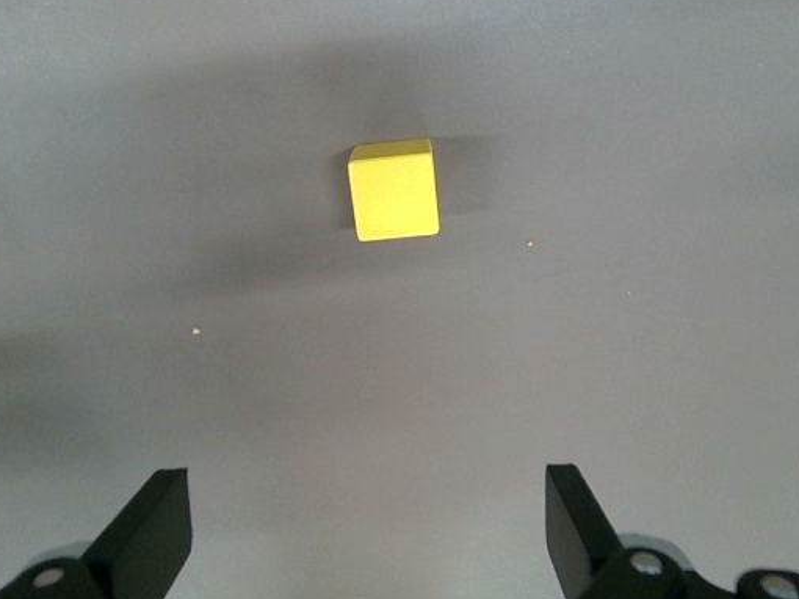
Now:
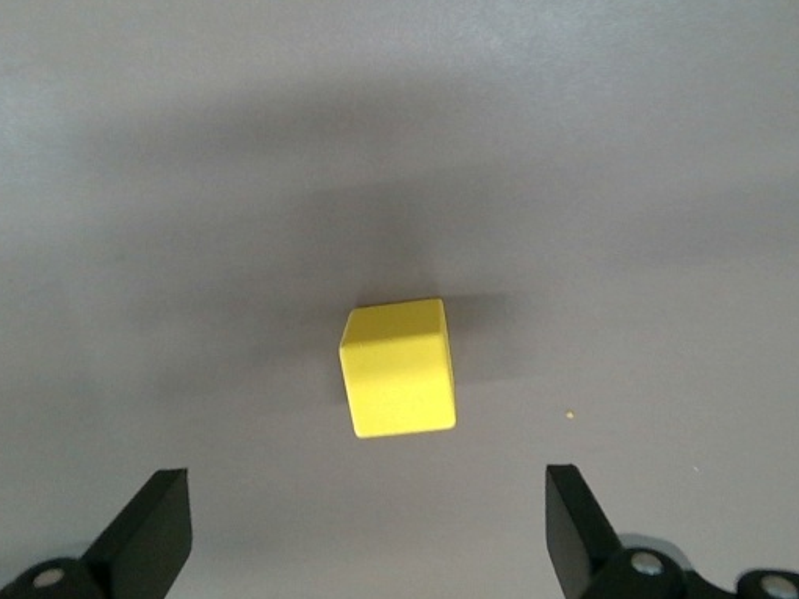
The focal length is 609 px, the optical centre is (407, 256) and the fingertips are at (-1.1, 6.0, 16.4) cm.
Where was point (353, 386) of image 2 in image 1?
[358, 194]
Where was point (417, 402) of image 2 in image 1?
[409, 210]
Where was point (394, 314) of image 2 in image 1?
[390, 145]
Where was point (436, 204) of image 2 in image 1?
[429, 58]
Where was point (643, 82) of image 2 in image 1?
out of view
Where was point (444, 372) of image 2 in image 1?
[432, 187]
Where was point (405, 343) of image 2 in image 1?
[402, 160]
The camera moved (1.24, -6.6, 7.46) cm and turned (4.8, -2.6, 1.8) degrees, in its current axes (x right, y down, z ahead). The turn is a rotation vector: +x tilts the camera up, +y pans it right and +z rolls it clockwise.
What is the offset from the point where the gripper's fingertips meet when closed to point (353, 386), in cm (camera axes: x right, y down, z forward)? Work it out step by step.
Match in image 1: (358, 194)
Lens distortion: small
With the camera's turn undone = (358, 194) rotated by (-4.8, 2.6, -1.8) degrees = (385, 246)
Disparity in y = 246 - 386 = -140 px
Pixels from centre = 246 - 256 = -10 px
Depth = (focal length × move down - pixels from centre × move ahead) / disparity = (609 × (-6.6) - (-10) × 7.46) / (-140) = (-4019.4 - (-74.6)) / (-140) = -3944.8 / (-140) = 28.2 cm
Right of the camera = (x - centre x) × depth / focal length = (353 - 407) × 28.2 / 609 = -2.5 cm
Down from the camera = (y - centre y) × depth / focal length = (386 - 256) × 28.2 / 609 = 6.0 cm
Offset = (right, down, depth) - fingertips = (-2.5, 6.0, 28.2) - (-1.1, 6.0, 16.4) = (-1.4, 0.0, 11.8) cm
Would the fingertips close on that exact spot? no
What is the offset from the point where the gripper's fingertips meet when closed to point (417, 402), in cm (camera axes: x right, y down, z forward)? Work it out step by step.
Match in image 1: (409, 210)
Lens distortion: small
With the camera's turn undone = (409, 210) rotated by (-4.8, 2.6, -1.8) degrees = (436, 261)
Disparity in y = 261 - 402 = -141 px
Pixels from centre = 261 - 256 = 5 px
Depth = (focal length × move down - pixels from centre × move ahead) / disparity = (609 × (-6.6) - 5 × 7.46) / (-141) = (-4019.4 - 37.3) / (-141) = -4056.7 / (-141) = 28.8 cm
Right of the camera = (x - centre x) × depth / focal length = (417 - 407) × 28.8 / 609 = 0.5 cm
Down from the camera = (y - centre y) × depth / focal length = (402 - 256) × 28.8 / 609 = 6.9 cm
Offset = (right, down, depth) - fingertips = (0.5, 6.9, 28.8) - (-1.1, 6.0, 16.4) = (1.6, 0.9, 12.4) cm
Would the fingertips close on that exact spot? no
